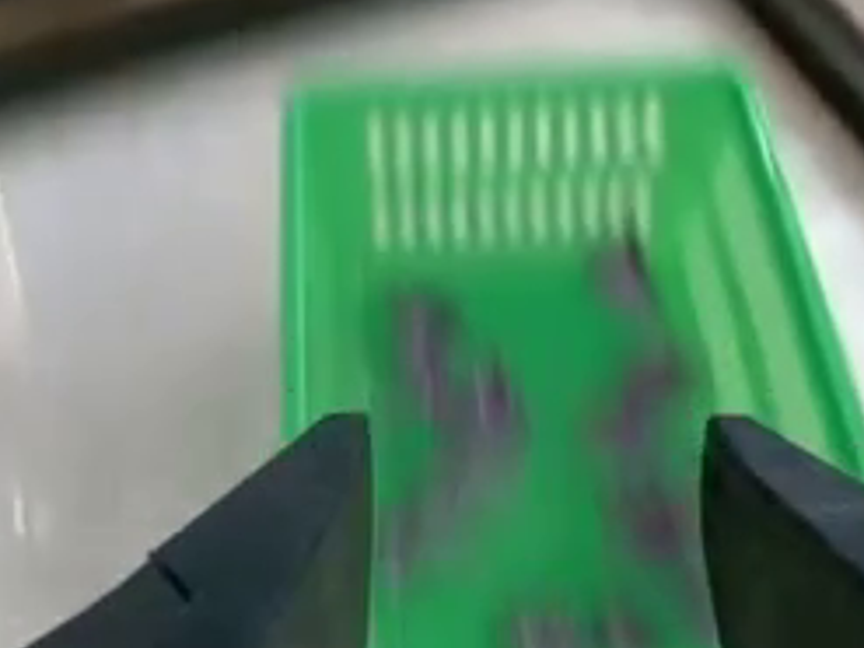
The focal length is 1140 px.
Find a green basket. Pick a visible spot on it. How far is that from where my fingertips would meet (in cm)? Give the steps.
Where the fingertips would meet: at (566, 480), depth ≈ 10.9 cm
Green basket: at (480, 183), depth ≈ 28.9 cm
Forward = object depth - fingertip depth = 28.9 - 10.9 = 18.0 cm
Right of the fingertips ≈ -0.4 cm
Down from the fingertips ≈ -4.4 cm
Distance = √(forward² + right² + down²) = √(18.0² + (-0.4)² + (-4.4)²) = 18.5 cm
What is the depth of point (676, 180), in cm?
29.0
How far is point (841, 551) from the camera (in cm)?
7.8
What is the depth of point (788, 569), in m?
0.086
